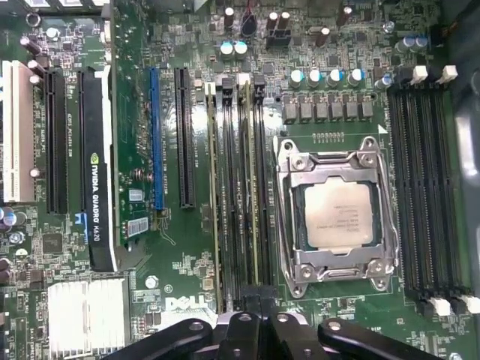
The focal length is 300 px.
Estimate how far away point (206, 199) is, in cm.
19.3
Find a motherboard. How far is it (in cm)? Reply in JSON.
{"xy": [214, 153], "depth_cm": 19.3}
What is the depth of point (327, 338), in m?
0.105
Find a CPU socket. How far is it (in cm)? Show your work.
Position in the image: (337, 232)
Edge pixels: (279, 217), (392, 211)
Apparent size = sqrt((392 - 279)^2 + (217 - 211)^2) = 113 px
Physical size ≈ 7.5 cm
Depth = focal length * physical size / apparent size = 300 * 7.5 / 113 = 19.9 cm
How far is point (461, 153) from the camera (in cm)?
20.3
